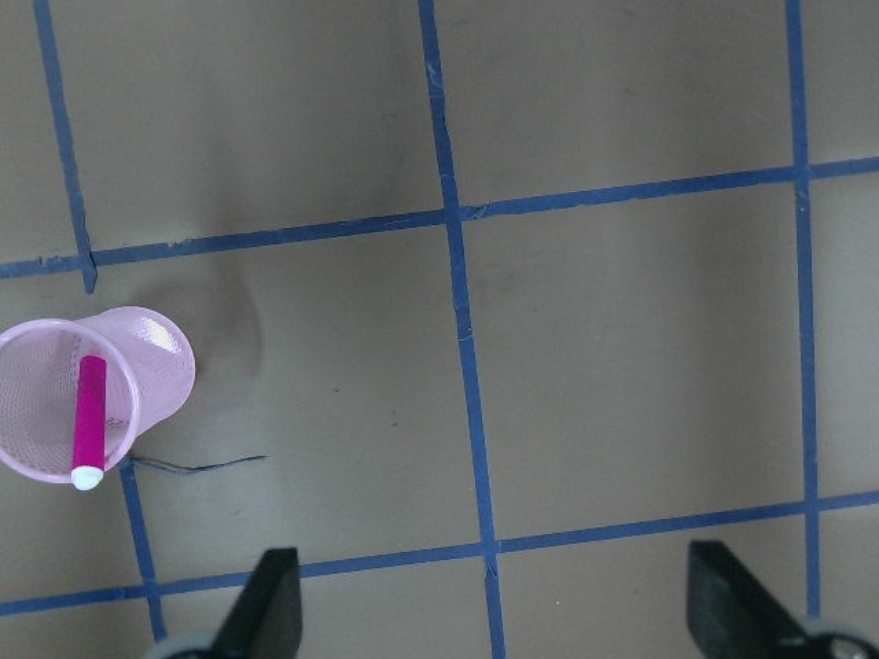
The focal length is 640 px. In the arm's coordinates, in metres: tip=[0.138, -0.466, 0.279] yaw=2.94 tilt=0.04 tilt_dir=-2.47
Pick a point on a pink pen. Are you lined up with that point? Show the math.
Pink pen: at (87, 470)
Going straight down, the gripper lands at: (450, 379)
Error right in the image ≈ -0.195 m
Error up in the image ≈ -0.027 m
Image right, in the arm's axes = (cos(yaw), sin(yaw)) = (cos(2.94), sin(2.94)) = (-0.980, 0.200)
Image up, in the arm's axes = (-sin(yaw), cos(yaw)) = (-0.200, -0.980)
Move = error right * image right + error up * image up = -0.195 * (-0.980, 0.200) + (-0.027) * (-0.200, -0.980) = (0.196, -0.013) m
Goal = tip + move = (0.138, -0.466) + (0.196, -0.013) = (0.334, -0.479) m
Distance to move = sqrt(0.196^2 + (-0.013)^2) = 0.196 m
Lined up (within 0.02 m)? 0.196 >= 0.02, so no
